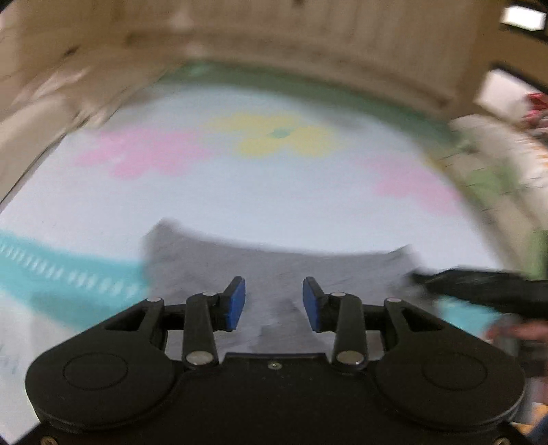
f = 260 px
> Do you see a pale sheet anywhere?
yes
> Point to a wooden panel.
x=308, y=41
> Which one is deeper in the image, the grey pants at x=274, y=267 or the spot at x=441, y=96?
the spot at x=441, y=96
